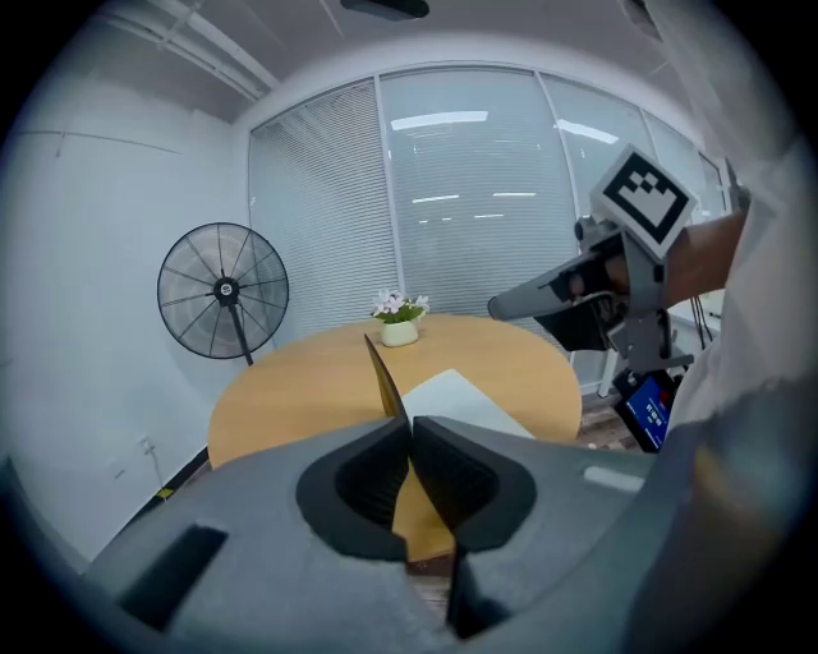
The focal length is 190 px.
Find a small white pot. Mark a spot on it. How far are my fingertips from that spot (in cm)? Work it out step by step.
Where the fingertips would meet: pixel (422, 410), depth ~ 11.0 cm
Small white pot: pixel (396, 335), depth ~ 62.0 cm
Ahead = object depth - fingertip depth = 62.0 - 11.0 = 51.0 cm
Right of the fingertips ~ -4.9 cm
Down from the fingertips ~ -1.1 cm
Distance = sqrt(ahead**2 + right**2 + down**2) = sqrt(51.0**2 + (-4.9)**2 + (-1.1)**2) = 51.2 cm
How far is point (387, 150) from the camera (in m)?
0.90
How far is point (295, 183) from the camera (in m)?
1.01
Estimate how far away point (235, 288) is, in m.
0.90
